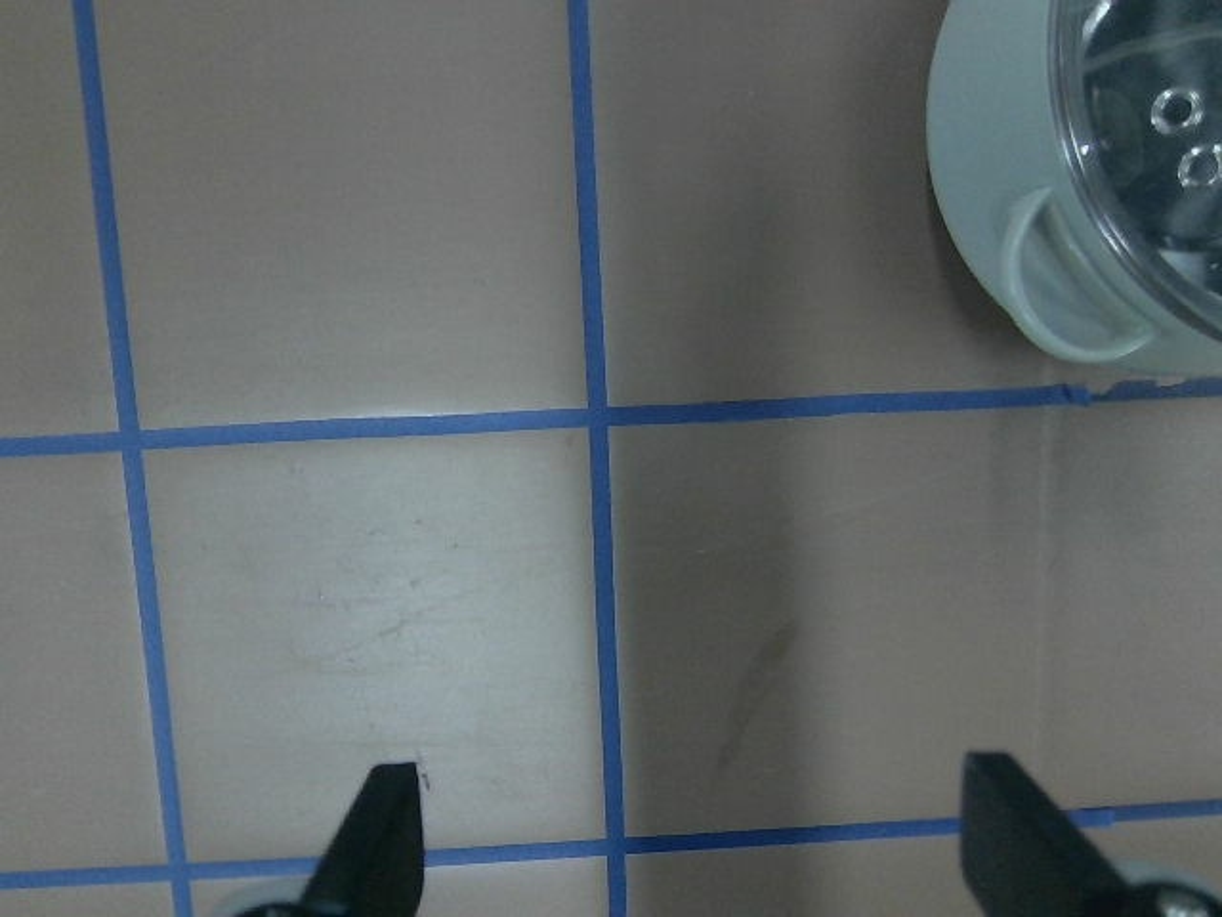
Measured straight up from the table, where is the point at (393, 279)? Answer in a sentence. It's 0.0 centimetres up.
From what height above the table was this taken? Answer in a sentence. The camera is at 45.6 centimetres.
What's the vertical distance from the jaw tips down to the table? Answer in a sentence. I'd estimate 30.5 centimetres.
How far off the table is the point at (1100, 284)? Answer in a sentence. It's 11.8 centimetres up.
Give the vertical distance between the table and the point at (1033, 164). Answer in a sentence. It's 11.1 centimetres up.
